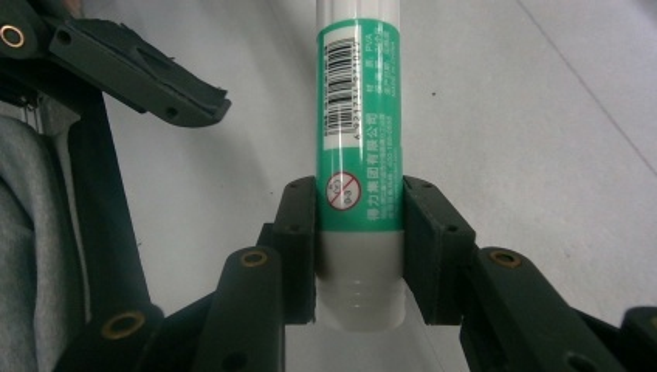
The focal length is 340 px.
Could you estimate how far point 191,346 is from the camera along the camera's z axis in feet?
0.200

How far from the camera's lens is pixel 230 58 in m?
0.168

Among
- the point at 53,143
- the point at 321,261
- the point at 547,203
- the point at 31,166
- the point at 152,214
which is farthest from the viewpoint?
the point at 53,143

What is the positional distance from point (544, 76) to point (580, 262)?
0.224ft

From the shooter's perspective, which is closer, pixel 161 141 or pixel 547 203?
pixel 547 203

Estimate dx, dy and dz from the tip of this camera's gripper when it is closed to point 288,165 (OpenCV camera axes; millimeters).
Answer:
(-26, -16, 36)

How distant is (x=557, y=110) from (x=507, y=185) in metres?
0.033

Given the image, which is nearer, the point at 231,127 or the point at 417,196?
the point at 417,196

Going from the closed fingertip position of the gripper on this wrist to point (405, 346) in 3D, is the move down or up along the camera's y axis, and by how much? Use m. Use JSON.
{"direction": "down", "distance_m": 0.052}

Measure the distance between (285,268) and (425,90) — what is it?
3.96 inches

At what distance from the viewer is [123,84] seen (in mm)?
95

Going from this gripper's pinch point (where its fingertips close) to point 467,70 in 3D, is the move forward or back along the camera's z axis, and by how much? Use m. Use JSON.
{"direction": "forward", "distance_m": 0.022}

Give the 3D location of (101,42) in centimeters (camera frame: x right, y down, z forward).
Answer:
(-6.0, -3.8, 8.9)

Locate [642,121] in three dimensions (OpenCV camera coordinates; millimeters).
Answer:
(107, -22, 114)

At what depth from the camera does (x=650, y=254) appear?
10.7 centimetres

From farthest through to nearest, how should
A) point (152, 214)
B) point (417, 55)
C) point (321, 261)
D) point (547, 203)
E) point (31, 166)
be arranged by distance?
1. point (31, 166)
2. point (152, 214)
3. point (417, 55)
4. point (547, 203)
5. point (321, 261)

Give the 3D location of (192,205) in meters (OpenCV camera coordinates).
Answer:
(-0.063, 0.009, 0.157)

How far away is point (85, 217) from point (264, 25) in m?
0.210

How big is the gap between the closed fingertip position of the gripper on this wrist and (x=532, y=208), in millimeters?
64

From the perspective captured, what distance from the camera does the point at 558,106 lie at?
0.402ft

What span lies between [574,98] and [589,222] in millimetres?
45

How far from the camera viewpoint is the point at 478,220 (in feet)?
0.404

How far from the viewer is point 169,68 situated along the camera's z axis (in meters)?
0.108

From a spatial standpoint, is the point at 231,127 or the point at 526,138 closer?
the point at 526,138

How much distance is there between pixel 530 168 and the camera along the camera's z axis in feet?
0.399

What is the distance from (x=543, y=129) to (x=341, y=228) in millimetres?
94

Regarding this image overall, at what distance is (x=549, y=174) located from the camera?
119 millimetres
